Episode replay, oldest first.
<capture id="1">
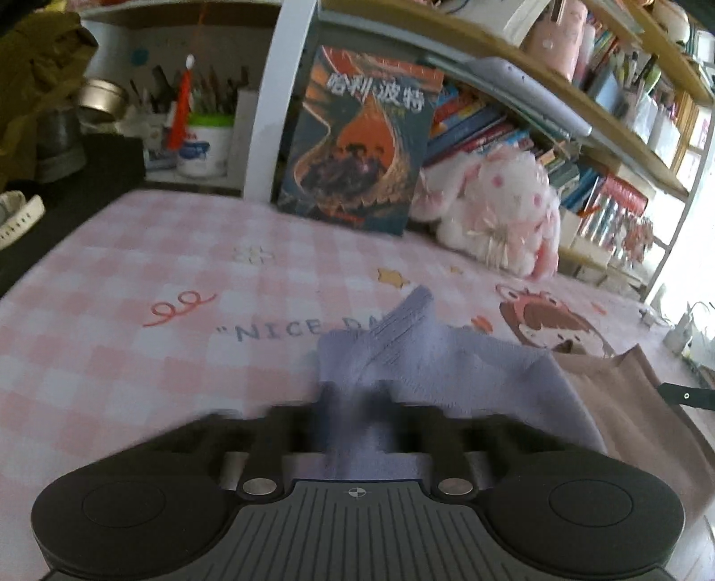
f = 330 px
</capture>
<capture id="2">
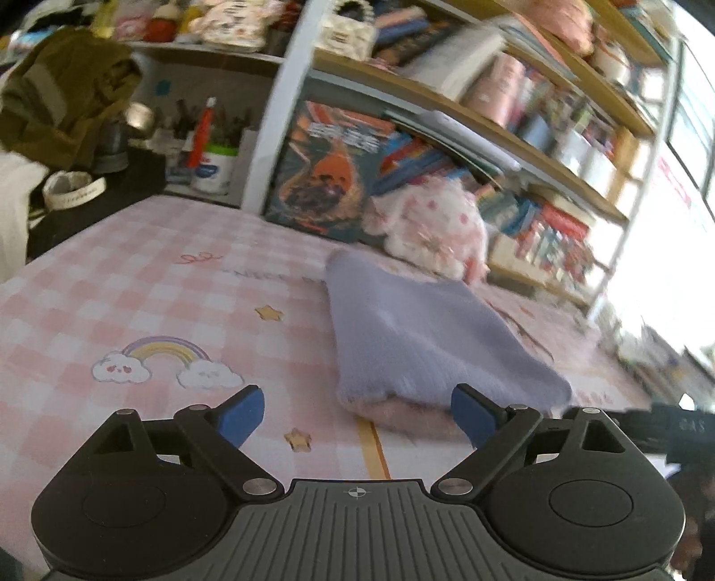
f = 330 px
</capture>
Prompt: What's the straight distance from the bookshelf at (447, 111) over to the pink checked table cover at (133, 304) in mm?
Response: About 626 millimeters, straight-line.

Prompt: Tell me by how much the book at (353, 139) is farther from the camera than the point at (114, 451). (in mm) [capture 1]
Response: 252 millimeters more distance.

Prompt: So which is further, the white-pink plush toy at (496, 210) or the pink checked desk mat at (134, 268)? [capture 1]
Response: That would be the white-pink plush toy.

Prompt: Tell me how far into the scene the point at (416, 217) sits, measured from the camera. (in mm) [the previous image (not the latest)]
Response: 444 millimeters from the camera.

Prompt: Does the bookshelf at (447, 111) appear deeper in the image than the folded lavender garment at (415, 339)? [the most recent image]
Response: Yes.

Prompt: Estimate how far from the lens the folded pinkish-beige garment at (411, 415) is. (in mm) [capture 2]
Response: Roughly 208 millimeters from the viewpoint.

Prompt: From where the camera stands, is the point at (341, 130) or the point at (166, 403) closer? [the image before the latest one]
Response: The point at (166, 403), by the look of it.

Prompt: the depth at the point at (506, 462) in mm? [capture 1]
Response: It's 64 millimeters away.

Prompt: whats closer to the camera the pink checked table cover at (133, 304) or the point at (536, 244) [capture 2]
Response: The closer one is the pink checked table cover at (133, 304).

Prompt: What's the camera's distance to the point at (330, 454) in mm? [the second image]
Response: 183 millimeters, roughly.

